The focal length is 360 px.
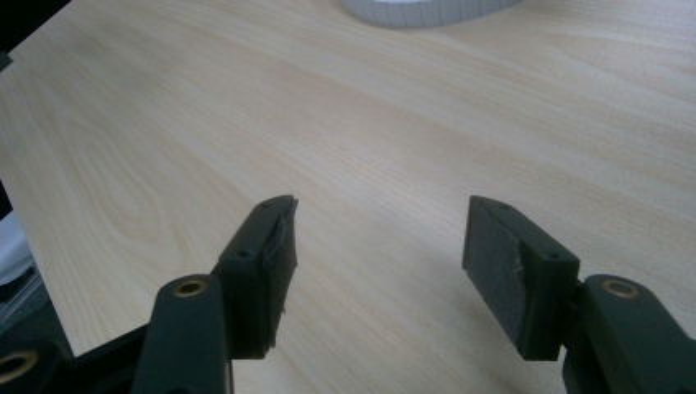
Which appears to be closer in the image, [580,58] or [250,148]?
[580,58]

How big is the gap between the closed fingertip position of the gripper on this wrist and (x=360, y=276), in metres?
0.042

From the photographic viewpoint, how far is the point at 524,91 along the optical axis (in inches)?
6.31

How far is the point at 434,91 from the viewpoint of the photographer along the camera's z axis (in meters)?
0.177

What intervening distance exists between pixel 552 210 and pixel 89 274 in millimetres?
233

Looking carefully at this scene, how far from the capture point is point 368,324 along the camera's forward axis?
0.136m

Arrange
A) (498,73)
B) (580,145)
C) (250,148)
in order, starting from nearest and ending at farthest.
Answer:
(580,145), (498,73), (250,148)

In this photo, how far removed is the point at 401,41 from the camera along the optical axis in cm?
20.1

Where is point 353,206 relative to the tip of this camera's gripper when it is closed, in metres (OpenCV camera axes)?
(-0.006, -0.002, 0.049)

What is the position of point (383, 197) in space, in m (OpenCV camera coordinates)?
(0.016, 0.000, 0.159)

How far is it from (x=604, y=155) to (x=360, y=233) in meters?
0.100

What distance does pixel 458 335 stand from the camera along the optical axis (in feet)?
0.406

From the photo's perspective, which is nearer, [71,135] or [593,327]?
[593,327]

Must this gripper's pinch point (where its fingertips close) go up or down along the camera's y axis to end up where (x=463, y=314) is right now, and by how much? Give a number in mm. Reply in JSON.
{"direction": "down", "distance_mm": 35}

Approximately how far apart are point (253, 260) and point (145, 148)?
206 millimetres

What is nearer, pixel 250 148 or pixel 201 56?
pixel 250 148

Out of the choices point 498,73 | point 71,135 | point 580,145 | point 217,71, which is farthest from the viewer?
point 71,135

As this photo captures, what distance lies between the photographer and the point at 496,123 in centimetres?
15.7

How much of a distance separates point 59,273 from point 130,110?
0.401ft

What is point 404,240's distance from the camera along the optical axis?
5.76 inches

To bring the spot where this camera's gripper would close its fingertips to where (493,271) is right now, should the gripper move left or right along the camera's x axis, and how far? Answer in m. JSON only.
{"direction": "right", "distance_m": 0.027}

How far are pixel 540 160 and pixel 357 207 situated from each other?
7.8 cm

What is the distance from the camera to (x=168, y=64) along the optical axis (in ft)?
0.903

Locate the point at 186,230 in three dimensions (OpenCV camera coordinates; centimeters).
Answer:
(-8.5, 1.8, 18.8)

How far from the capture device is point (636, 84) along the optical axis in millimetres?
144

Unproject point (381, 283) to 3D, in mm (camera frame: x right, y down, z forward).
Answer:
(14, 34, 141)

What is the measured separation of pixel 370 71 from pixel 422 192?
0.084 m
